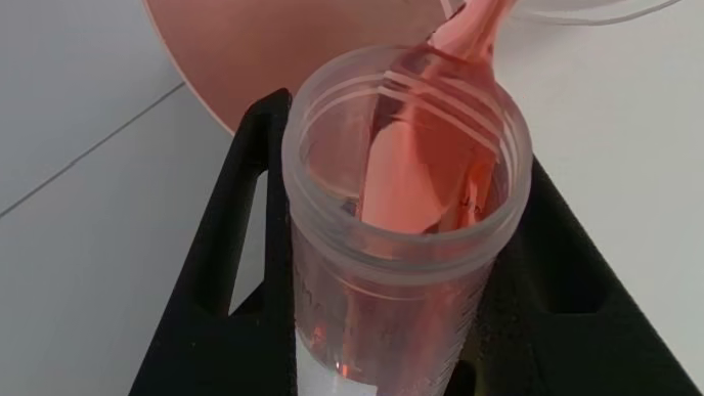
- is point (607, 85) behind point (165, 219) depth-wise
(yes/no)
= no
- Estimate the distance from the camera to point (325, 51). (Unit: centimetres) Round it. Leave out the unit.
= 30
- camera to point (579, 194) distance pls
(Unit: centimetres) Round it. Leave out the unit.
= 30
- Find the depth of point (203, 125). (Unit: centimetres) Round it. Leave out the unit.
= 51
- Kindly provide the distance between point (680, 31) and point (579, 194). (Unit: centimetres) Round it. Leave out the unit.
= 9
- which one closer to camera, point (680, 31) or point (677, 161)?
= point (680, 31)
- For the log: distance between point (165, 219) and point (677, 161) (centimetres)? Round it. Leave out the unit.
= 40
- Can you measure point (607, 85) to point (325, 51) (centimetres)? Round it. Leave out the unit.
= 12
